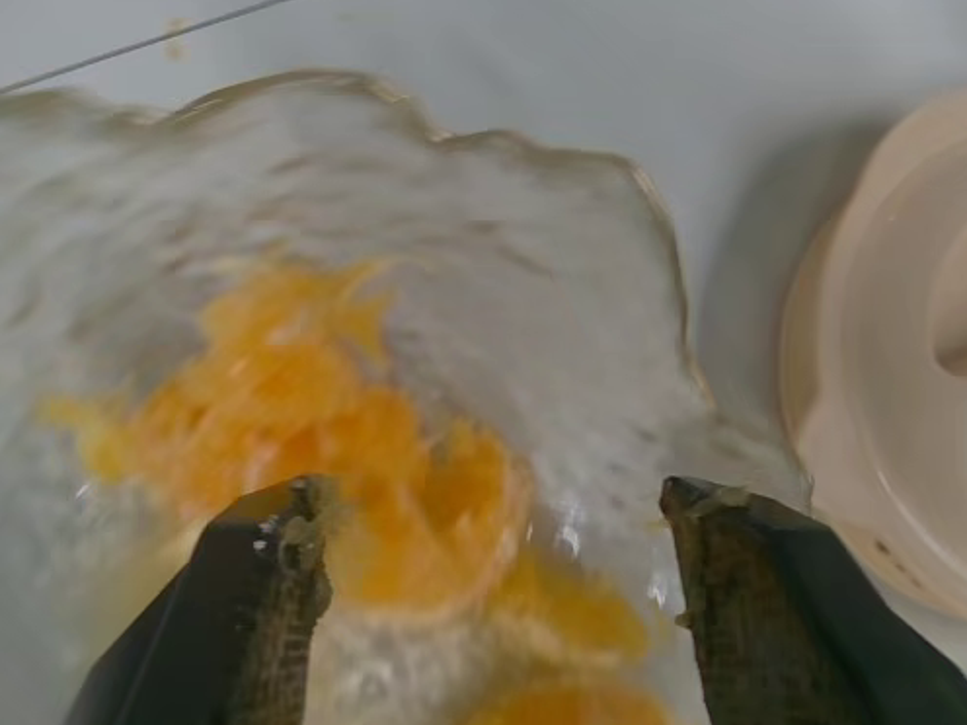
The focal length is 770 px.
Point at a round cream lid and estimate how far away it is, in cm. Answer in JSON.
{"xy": [917, 310], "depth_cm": 16.1}
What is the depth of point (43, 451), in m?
0.139
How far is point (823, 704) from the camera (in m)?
0.065
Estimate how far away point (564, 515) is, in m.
0.157
